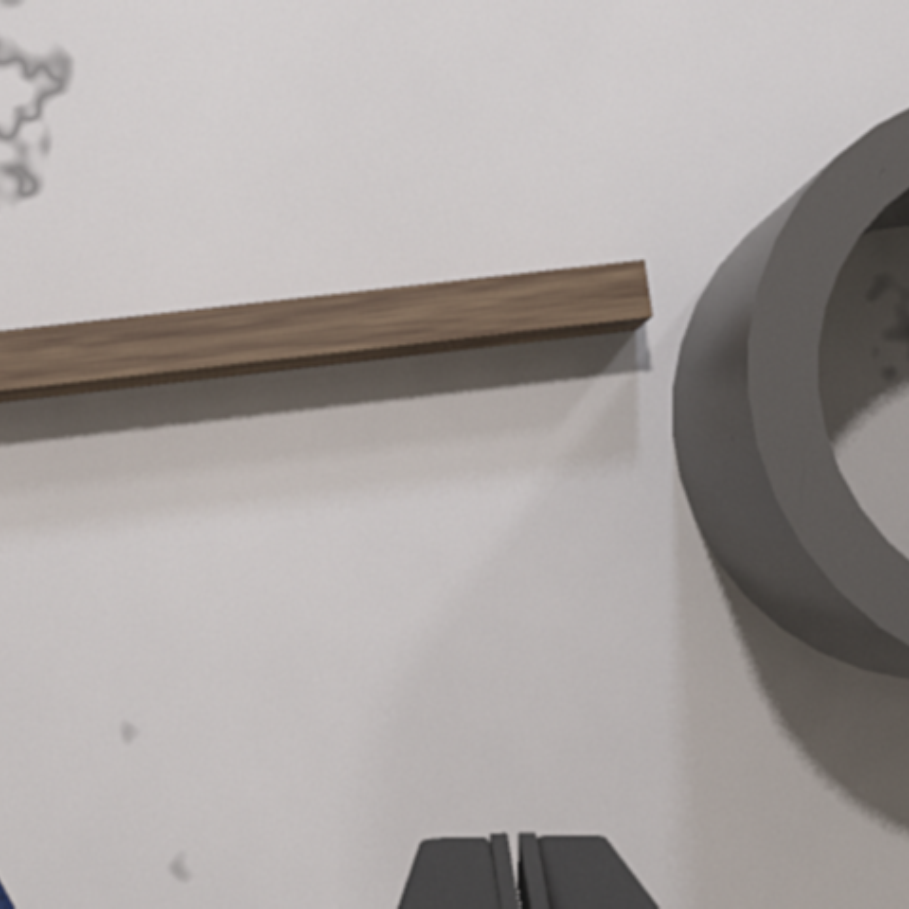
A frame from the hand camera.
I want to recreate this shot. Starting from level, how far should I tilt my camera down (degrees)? Approximately 81°.
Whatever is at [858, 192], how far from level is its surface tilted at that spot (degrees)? Approximately 0°.
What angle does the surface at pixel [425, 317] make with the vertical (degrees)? Approximately 90°.
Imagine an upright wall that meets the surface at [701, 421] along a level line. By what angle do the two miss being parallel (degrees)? Approximately 0°.
